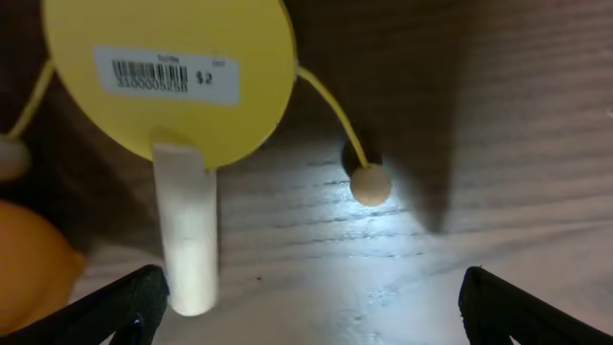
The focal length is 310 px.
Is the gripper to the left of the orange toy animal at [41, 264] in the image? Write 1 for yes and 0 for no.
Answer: 0
